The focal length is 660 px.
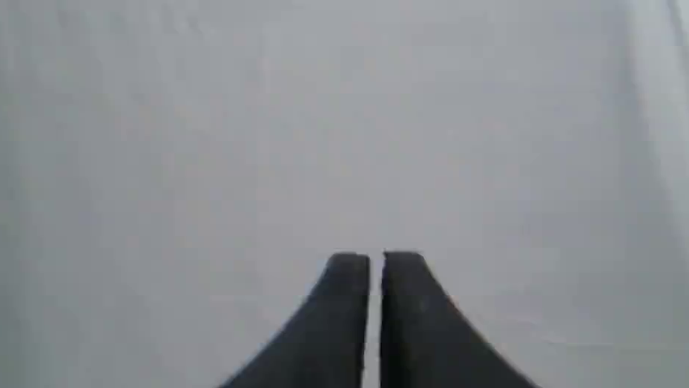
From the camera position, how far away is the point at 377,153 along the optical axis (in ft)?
1.298

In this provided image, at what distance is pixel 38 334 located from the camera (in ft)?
1.184

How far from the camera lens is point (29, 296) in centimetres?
36.6

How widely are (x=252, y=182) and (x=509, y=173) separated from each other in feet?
0.501

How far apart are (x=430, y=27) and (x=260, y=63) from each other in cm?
11.1

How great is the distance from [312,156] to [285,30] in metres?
0.085

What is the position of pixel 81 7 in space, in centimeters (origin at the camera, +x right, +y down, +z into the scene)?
(-16.2, -11.5, 41.0)

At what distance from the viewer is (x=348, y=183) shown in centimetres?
39.0

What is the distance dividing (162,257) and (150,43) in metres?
0.132

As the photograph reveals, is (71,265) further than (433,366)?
Yes

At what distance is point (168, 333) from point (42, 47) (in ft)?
0.621

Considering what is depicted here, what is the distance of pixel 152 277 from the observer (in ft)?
1.216

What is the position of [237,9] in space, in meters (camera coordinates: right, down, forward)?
(-0.067, -0.117, 0.416)

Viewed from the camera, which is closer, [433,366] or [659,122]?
[433,366]

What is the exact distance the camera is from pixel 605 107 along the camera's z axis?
0.411 metres

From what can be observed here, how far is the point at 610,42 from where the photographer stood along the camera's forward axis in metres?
0.424

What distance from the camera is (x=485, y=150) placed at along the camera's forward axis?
40.0 centimetres

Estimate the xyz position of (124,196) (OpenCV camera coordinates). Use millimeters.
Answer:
(-125, 1, 382)

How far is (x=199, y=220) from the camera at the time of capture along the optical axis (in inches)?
14.97

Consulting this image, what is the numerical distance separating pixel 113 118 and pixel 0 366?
0.145 metres

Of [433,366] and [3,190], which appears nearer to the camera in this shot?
[433,366]
